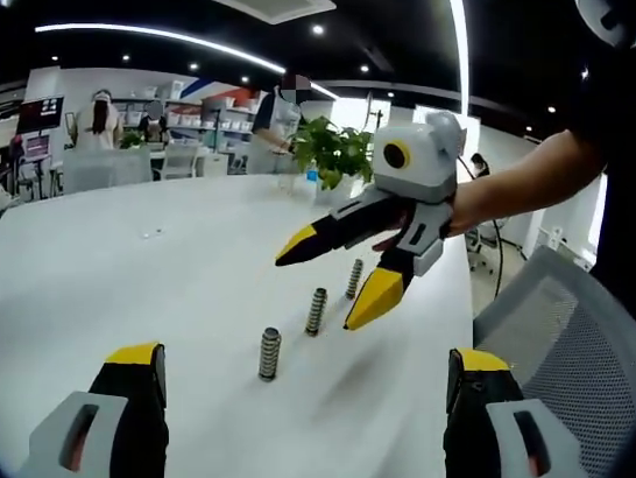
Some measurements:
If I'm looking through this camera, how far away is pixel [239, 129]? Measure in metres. Around 4.770 m.
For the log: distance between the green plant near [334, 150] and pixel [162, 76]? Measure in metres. Looks like 4.912 m.
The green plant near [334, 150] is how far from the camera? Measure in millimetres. Around 854 mm.
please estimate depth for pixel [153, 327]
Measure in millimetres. The depth is 212 mm.
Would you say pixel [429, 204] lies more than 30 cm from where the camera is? No
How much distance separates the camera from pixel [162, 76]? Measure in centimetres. The camera is 331.2 cm from pixel [162, 76].
